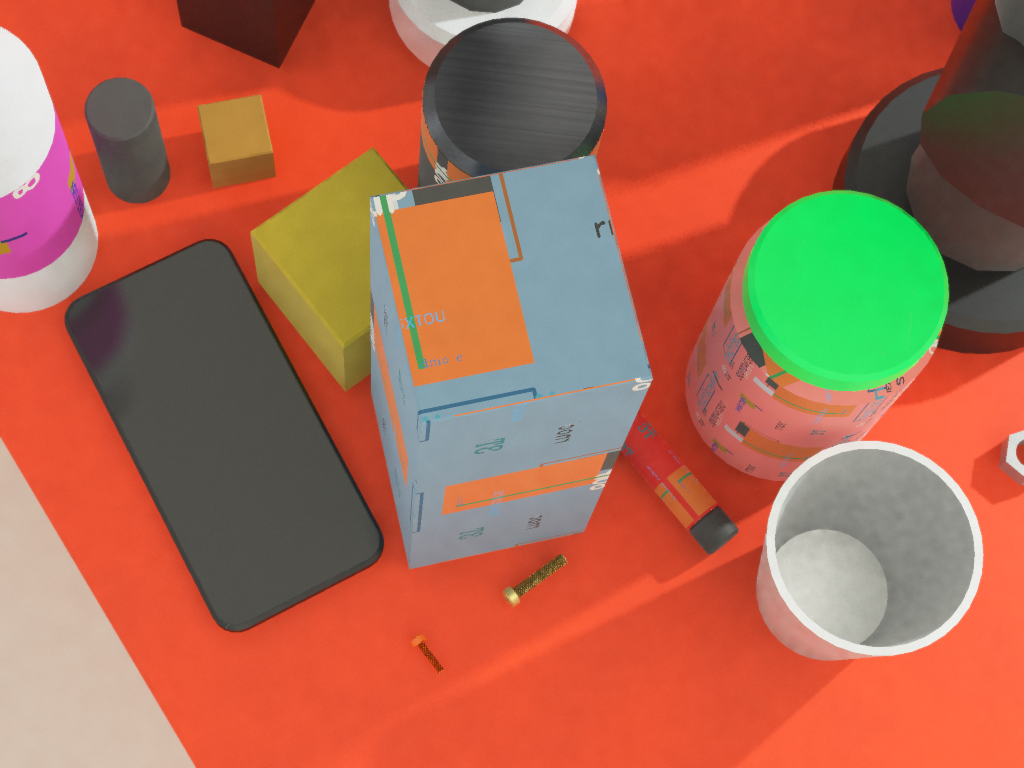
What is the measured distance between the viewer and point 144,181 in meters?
0.801

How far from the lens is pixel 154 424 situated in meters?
0.786

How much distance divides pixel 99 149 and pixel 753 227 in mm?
268

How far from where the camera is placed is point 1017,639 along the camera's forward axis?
792mm

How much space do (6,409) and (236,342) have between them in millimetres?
94

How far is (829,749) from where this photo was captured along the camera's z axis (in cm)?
77.5

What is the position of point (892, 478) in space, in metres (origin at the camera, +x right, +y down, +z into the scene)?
(0.140, 0.035, 0.742)

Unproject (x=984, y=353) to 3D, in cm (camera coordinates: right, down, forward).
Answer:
(19.3, -1.2, 82.1)

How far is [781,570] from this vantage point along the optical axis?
79.0cm

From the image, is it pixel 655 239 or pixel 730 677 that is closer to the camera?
pixel 730 677

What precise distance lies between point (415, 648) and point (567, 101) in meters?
0.219

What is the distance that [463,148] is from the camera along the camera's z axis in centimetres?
70.5

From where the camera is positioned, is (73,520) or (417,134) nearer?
(73,520)

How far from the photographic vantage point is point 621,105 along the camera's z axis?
0.848 meters

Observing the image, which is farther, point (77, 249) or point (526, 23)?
point (77, 249)

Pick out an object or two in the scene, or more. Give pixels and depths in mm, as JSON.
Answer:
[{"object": "bolt", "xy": [533, 580], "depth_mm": 780}, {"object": "box", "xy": [500, 356], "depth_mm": 593}]

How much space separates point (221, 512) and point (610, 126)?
0.230 meters

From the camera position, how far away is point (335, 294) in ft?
2.473
